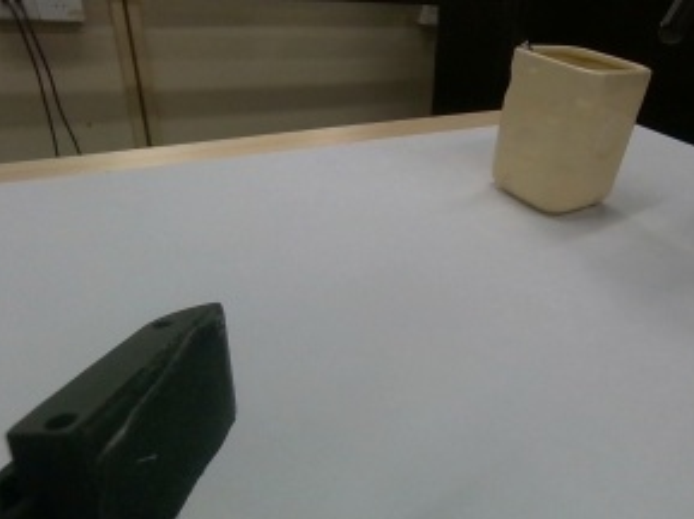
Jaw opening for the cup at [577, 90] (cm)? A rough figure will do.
Somewhere near 9 centimetres.
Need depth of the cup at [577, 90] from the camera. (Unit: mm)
Maybe 351 millimetres.
